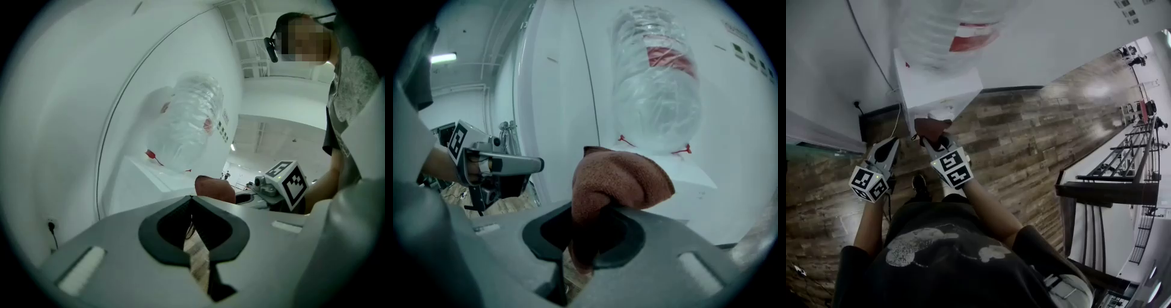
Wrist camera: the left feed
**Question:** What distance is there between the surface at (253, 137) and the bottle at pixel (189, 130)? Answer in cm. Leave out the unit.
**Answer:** 503.9

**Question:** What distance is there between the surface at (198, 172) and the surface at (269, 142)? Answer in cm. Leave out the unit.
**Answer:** 494.8

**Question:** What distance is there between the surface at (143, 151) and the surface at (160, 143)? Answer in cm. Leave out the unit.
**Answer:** 18.6

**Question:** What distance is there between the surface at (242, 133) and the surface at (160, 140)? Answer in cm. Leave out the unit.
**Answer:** 481.9

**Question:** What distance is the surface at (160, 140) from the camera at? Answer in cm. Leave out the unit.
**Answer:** 29.7

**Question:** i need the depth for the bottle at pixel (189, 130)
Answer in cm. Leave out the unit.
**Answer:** 30.7

